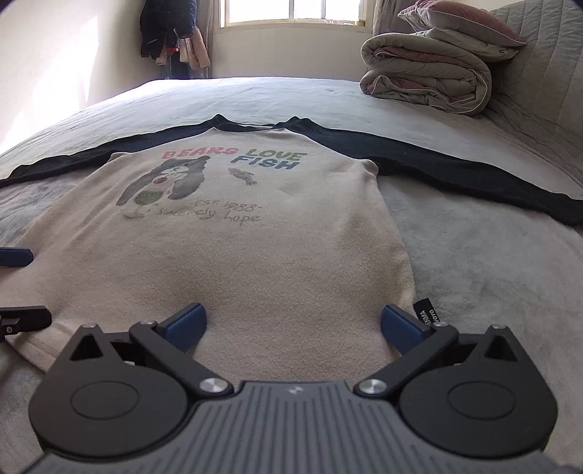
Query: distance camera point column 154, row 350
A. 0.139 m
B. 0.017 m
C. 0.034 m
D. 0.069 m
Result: D. 0.069 m
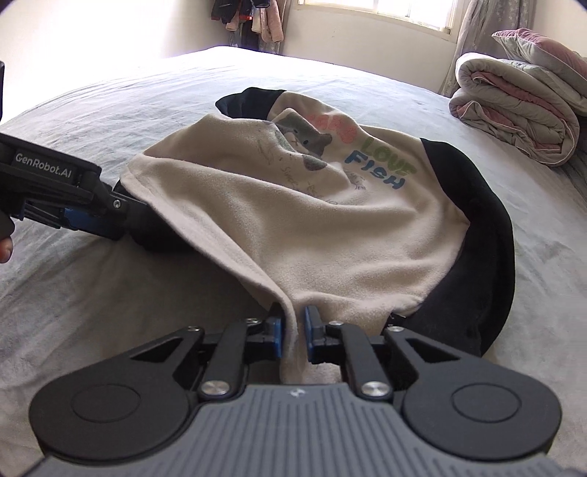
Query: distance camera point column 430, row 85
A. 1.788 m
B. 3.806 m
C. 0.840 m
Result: A. 1.788 m
